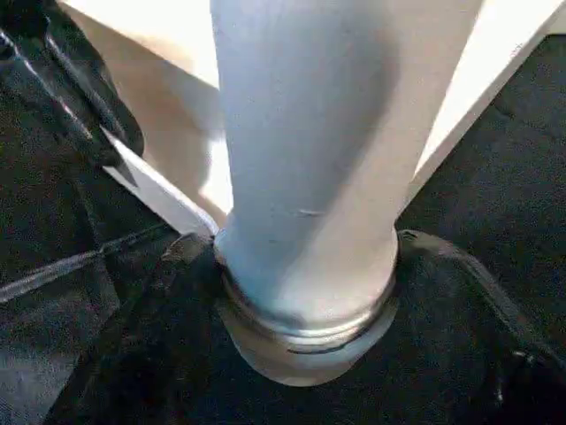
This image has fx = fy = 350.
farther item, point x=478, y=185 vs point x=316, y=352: point x=478, y=185
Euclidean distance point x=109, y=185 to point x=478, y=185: 20 centimeters
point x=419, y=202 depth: 18 centimeters
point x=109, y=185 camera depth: 18 centimeters
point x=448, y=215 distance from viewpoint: 18 centimeters
